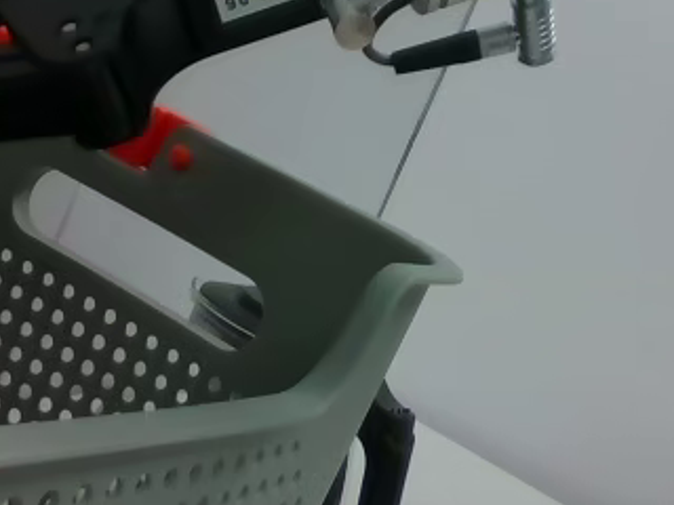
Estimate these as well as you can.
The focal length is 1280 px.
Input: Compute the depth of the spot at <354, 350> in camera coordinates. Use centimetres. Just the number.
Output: 32.1
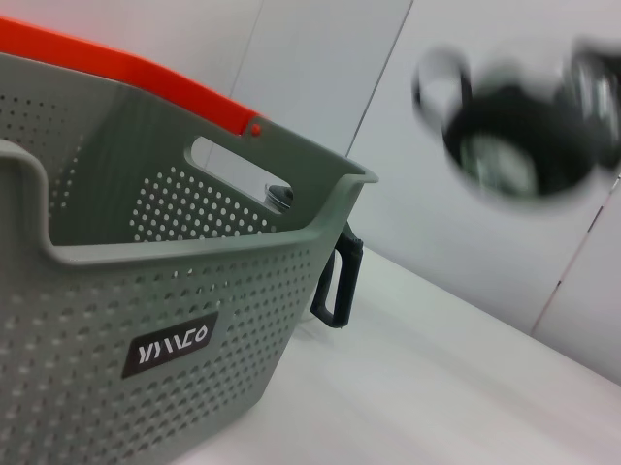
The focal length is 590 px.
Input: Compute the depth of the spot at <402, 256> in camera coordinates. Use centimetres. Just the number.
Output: 97.4
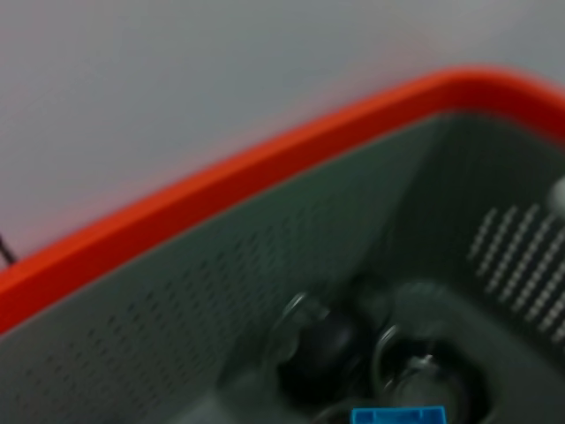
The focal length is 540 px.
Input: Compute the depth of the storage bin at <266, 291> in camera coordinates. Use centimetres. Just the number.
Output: 31.5
